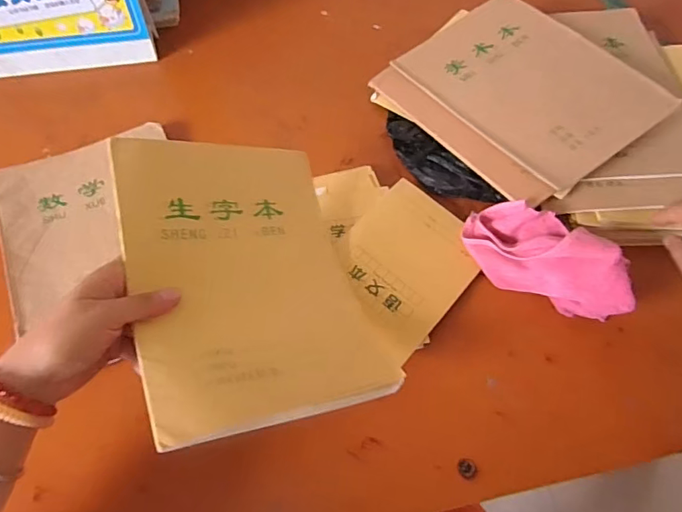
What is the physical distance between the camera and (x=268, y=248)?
0.448 meters

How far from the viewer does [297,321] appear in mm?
412

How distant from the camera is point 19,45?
0.596 metres

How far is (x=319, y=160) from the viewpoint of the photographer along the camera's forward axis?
1.874ft

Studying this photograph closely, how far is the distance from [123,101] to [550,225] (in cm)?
51.4

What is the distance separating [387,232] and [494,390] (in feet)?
0.585

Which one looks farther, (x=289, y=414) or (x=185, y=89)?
(x=185, y=89)

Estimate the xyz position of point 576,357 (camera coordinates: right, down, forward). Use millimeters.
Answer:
(217, 94, 456)

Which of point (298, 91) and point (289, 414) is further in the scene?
point (298, 91)

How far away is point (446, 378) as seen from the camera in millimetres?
441

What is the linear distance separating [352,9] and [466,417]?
0.547m

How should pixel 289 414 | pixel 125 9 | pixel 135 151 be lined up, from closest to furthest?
pixel 289 414 < pixel 135 151 < pixel 125 9

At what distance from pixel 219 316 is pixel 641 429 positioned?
383 mm

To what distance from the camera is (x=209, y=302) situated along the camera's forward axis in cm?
39.6

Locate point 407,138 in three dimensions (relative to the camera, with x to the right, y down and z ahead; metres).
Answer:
(0.074, -0.131, 0.558)

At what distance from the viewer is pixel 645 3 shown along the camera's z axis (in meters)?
0.691

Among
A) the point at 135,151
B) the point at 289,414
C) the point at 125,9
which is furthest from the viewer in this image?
the point at 125,9

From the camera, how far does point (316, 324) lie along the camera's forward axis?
1.367 ft

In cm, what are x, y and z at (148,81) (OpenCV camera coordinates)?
(-24.3, -22.0, 63.2)

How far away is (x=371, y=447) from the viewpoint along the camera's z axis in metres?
0.426

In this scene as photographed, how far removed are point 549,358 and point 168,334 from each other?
1.085ft

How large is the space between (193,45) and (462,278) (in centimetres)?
46.7
